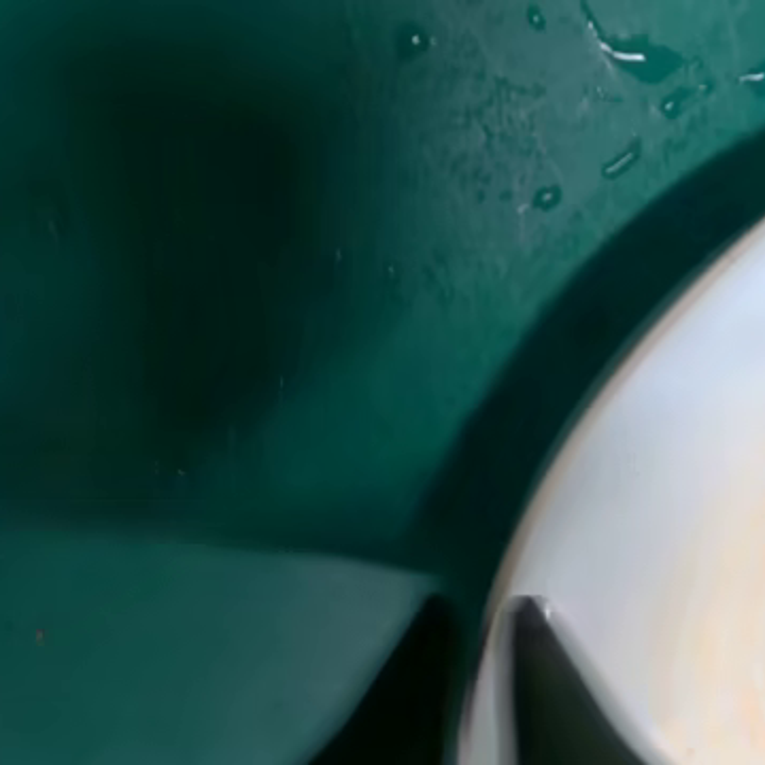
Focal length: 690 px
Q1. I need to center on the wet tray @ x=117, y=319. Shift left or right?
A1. left

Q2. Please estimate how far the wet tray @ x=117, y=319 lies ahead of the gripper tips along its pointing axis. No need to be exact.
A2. 10 mm

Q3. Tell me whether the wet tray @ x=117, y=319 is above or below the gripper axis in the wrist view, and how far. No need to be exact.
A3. 41 mm up

